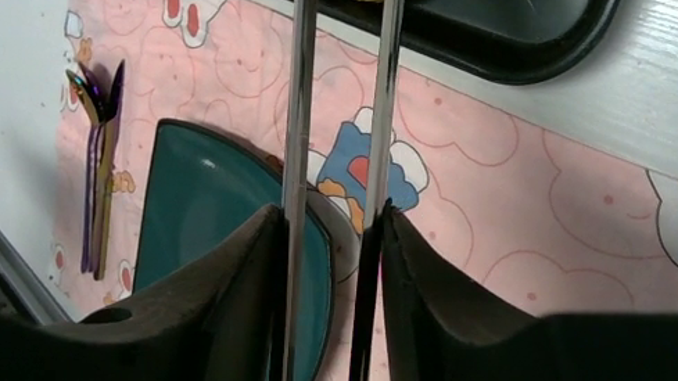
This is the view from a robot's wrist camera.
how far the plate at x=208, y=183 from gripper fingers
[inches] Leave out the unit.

9.1

